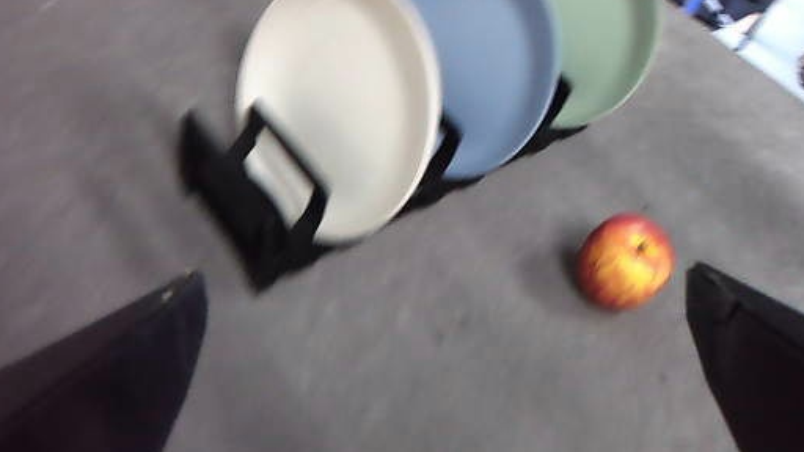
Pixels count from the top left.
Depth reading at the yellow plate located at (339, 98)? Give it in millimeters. 571 mm
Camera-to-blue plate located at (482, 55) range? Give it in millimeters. 633 mm
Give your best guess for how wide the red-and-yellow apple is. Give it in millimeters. 85 mm
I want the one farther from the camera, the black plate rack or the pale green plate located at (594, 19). the pale green plate
